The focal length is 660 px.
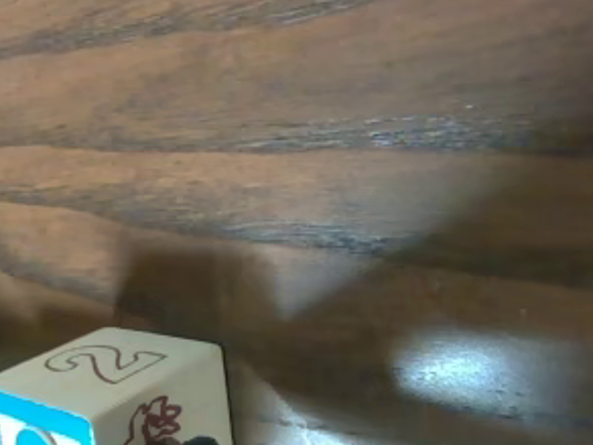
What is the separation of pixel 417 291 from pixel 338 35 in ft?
0.115

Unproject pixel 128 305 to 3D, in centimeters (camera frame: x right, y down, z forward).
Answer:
(-3.1, 1.6, 11.9)

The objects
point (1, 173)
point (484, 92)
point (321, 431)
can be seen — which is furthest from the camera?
point (1, 173)

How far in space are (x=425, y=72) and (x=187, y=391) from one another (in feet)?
0.189

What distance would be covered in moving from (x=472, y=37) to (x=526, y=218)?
22 millimetres

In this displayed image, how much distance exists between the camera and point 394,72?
0.283ft

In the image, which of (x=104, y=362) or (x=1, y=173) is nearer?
(x=104, y=362)

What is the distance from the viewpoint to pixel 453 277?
0.288 ft

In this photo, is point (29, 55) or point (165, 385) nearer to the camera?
point (165, 385)

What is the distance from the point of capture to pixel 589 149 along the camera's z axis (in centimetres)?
7.7

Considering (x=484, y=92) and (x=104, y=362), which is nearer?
(x=484, y=92)

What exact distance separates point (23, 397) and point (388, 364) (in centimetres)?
5.3

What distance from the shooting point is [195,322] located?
0.366 feet

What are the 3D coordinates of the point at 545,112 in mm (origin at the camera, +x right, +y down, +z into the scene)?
(27, -12, 79)

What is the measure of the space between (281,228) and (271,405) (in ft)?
0.098

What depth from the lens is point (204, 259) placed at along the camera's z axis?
0.108m

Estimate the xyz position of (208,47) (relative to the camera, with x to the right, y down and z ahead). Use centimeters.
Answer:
(-1.3, -2.6, 9.9)

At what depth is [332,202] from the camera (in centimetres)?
9.4

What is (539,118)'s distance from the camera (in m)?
0.079

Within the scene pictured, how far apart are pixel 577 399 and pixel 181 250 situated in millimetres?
60

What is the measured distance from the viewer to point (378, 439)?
98 millimetres

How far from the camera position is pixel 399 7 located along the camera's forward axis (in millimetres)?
84

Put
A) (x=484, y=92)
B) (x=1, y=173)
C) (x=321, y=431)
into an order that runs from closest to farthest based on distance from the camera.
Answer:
1. (x=484, y=92)
2. (x=321, y=431)
3. (x=1, y=173)
